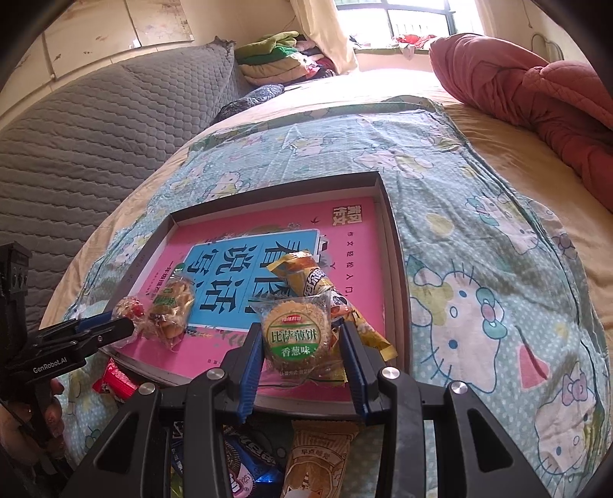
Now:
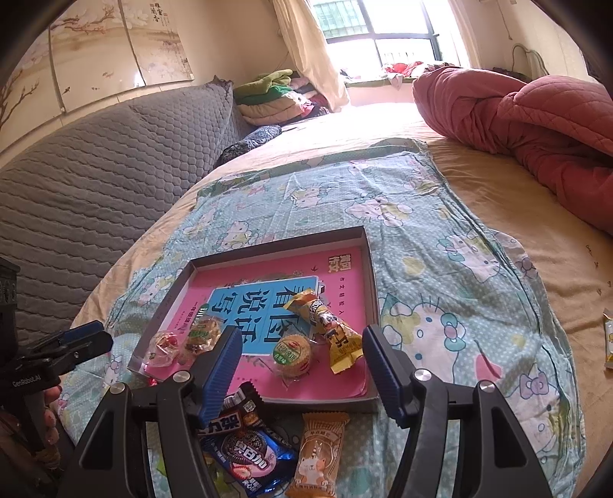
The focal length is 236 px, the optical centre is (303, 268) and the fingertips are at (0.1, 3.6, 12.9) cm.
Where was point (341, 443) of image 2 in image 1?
[344, 465]
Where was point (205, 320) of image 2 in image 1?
[173, 283]
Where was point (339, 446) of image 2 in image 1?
[341, 471]
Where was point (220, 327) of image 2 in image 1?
[192, 292]
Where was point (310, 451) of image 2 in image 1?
[299, 479]
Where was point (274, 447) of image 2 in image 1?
[251, 465]
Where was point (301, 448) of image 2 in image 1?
[288, 472]
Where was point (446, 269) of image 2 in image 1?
[479, 233]
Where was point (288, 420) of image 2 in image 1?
[272, 426]
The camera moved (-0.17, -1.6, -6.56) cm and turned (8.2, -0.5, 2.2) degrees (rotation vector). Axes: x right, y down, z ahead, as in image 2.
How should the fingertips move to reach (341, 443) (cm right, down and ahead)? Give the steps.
In image 1: (344, 465)
Lens distortion: too large to triangulate
Depth ≈ 14.0 cm
Right of the camera ≈ 2.8 cm
Down from the camera ≈ 13.1 cm
From the fingertips = (right, down, depth) - fingertips = (2.8, 13.1, 14.0) - (0.1, 3.6, 12.9) = (2.7, 9.5, 1.1) cm
If I closed now, would that point be between the fingertips? no
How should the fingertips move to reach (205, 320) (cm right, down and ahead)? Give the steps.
In image 1: (173, 283)
Lens distortion: too large to triangulate
Depth ≈ 25.6 cm
Right of the camera ≈ -11.5 cm
Down from the camera ≈ 6.2 cm
From the fingertips = (right, down, depth) - fingertips = (-11.5, 6.2, 25.6) - (0.1, 3.6, 12.9) = (-11.6, 2.6, 12.7) cm
If I closed now, would that point be between the fingertips? no
